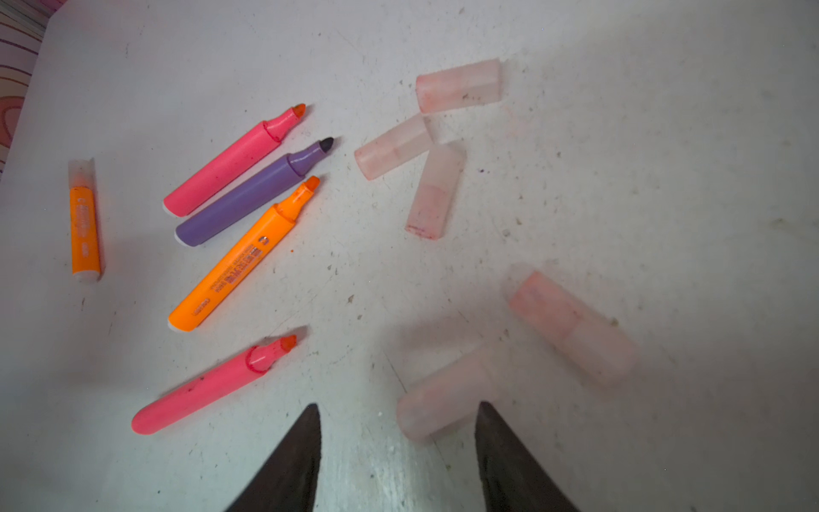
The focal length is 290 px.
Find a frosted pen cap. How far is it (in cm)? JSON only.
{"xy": [465, 86], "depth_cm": 12.3}
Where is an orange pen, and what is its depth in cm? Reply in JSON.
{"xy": [277, 221], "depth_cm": 15.2}
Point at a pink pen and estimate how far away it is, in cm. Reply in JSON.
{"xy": [217, 382], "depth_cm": 14.6}
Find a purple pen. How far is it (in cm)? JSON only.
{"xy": [288, 169], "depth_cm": 15.7}
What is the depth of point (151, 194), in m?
0.232
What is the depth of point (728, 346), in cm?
8.4
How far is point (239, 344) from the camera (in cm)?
16.2
